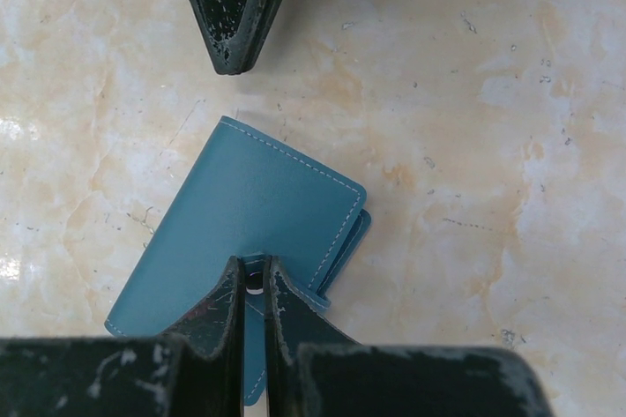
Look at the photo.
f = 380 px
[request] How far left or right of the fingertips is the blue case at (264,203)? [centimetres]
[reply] 0.2cm to the right
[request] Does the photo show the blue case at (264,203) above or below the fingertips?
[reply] above
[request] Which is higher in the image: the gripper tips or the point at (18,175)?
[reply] the point at (18,175)
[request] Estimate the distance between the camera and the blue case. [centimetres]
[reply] 15.4cm
